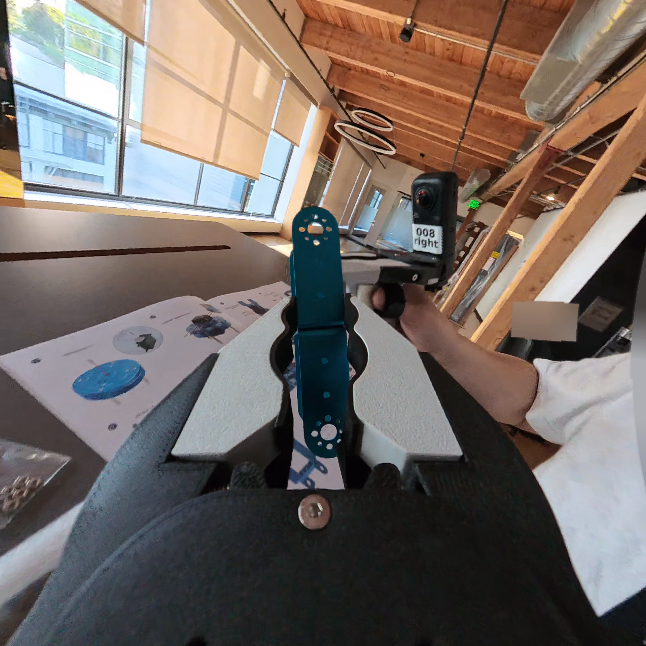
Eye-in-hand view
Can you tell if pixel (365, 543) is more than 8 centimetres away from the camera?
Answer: no
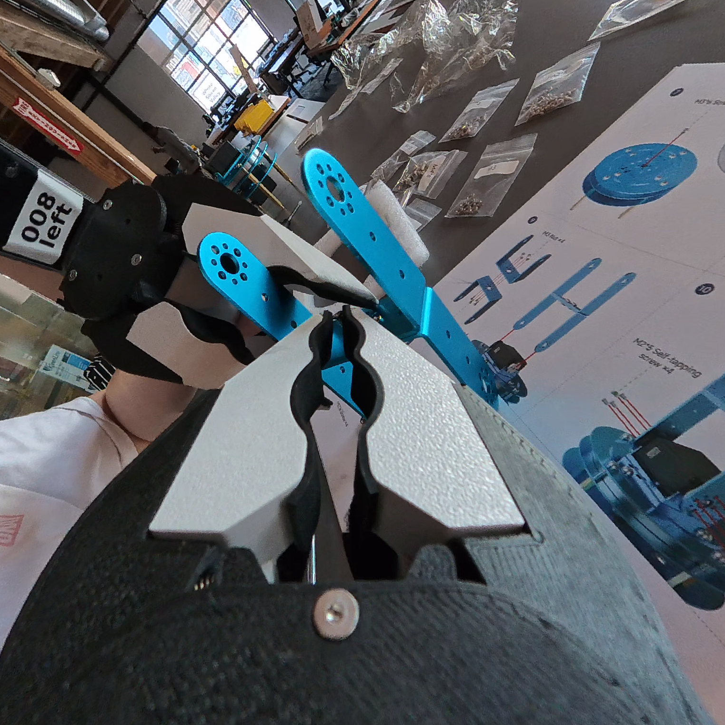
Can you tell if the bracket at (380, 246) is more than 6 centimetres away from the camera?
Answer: yes
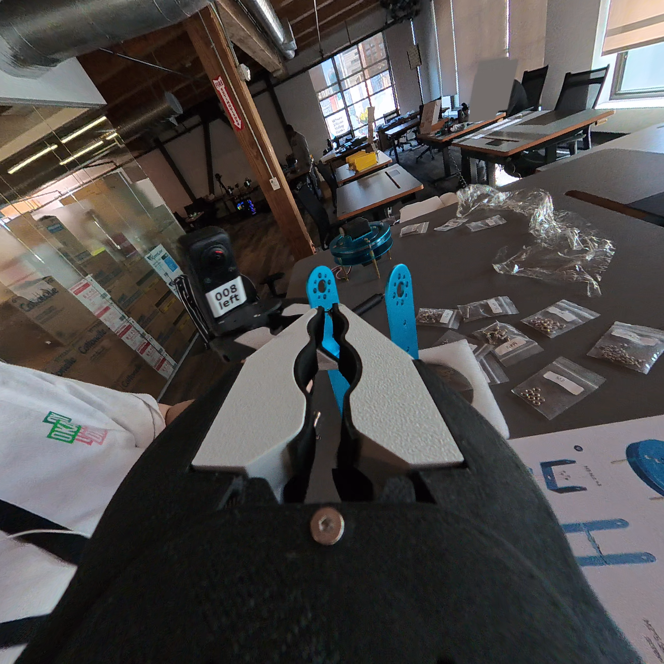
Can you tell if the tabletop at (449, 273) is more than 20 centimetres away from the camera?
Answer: yes
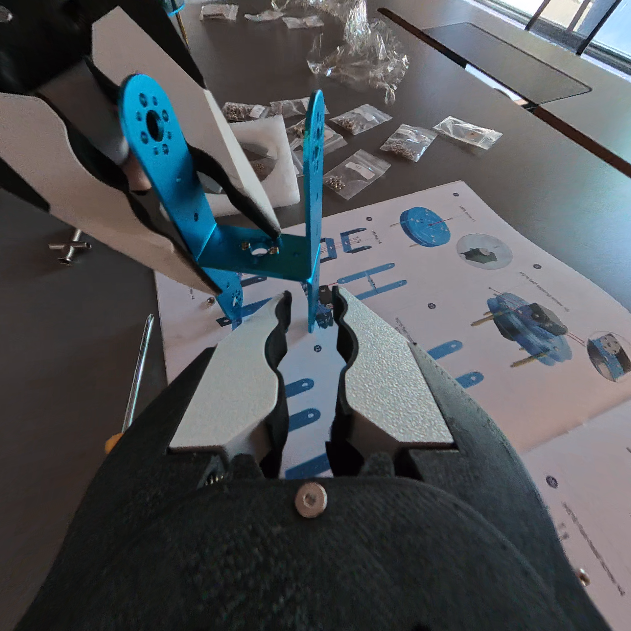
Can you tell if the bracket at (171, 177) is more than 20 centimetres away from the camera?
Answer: no
